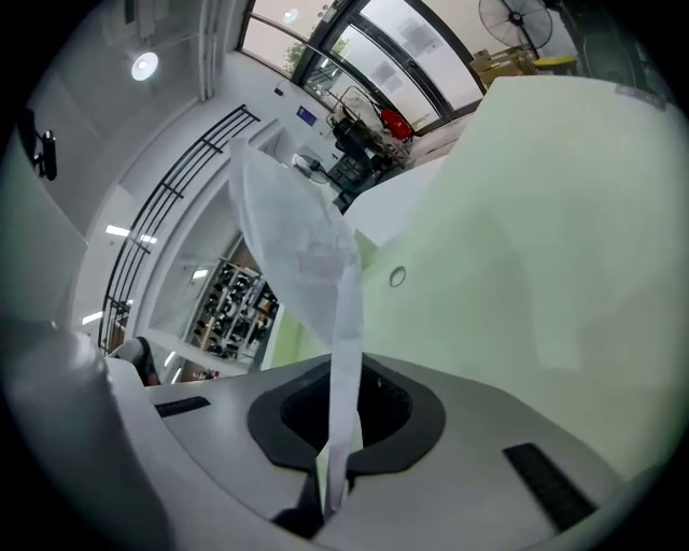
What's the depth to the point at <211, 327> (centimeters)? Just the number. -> 258
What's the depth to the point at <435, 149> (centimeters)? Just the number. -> 179
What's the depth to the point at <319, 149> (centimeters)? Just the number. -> 325
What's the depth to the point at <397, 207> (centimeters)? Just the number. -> 30
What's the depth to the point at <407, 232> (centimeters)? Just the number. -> 21
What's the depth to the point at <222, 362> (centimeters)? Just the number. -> 250
